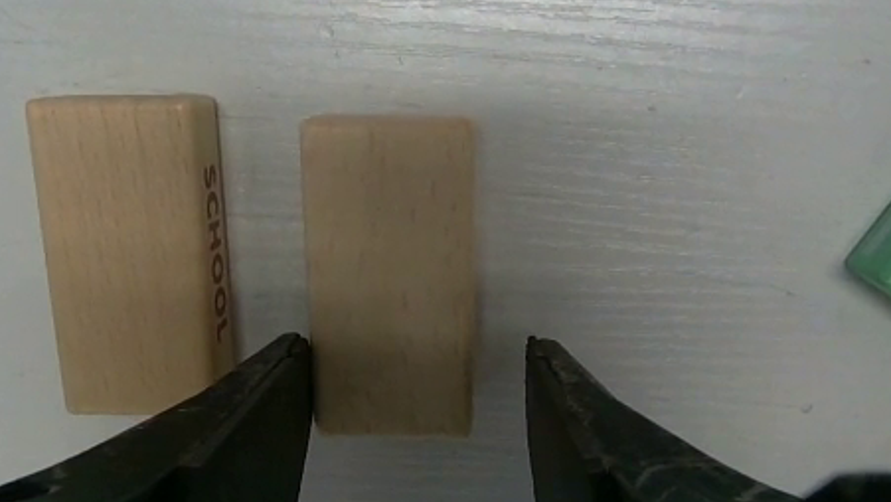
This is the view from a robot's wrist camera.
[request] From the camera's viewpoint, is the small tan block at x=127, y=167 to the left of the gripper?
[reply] Yes.
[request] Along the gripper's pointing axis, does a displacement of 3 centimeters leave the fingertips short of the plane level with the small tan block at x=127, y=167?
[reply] No.
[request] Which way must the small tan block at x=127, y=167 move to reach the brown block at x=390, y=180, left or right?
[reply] Right.
